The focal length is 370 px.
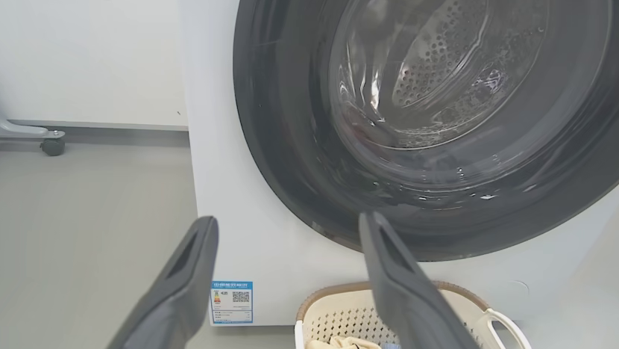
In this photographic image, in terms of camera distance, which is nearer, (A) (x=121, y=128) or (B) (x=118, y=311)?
(B) (x=118, y=311)

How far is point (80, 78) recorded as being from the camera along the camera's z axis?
94.2cm

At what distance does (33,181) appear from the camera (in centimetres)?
88.3

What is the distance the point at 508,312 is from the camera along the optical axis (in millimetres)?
653

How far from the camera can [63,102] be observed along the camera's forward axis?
3.193ft

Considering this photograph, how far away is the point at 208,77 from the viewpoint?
36.8 cm

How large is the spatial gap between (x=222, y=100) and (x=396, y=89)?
21.0 cm

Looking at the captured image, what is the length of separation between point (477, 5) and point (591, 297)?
692mm

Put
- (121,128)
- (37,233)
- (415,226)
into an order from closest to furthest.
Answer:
1. (415,226)
2. (37,233)
3. (121,128)

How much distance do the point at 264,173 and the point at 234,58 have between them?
129 millimetres

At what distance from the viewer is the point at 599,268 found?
85.1 centimetres

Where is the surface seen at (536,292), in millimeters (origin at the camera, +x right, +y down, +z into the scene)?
(376, 196, 629)

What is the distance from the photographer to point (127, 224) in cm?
79.5

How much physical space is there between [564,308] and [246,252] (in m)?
0.654

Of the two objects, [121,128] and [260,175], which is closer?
[260,175]

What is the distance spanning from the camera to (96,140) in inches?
42.36

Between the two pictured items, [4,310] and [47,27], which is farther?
[47,27]

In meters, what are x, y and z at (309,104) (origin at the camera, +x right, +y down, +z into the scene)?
(-0.001, -0.074, 0.397)

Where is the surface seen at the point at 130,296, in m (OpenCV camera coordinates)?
(-0.326, 0.222, 0.641)

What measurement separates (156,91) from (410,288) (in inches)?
41.15

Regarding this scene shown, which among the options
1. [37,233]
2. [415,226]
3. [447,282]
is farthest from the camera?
[37,233]

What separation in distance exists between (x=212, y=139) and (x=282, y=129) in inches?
3.23

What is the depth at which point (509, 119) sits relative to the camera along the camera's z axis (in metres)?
0.484
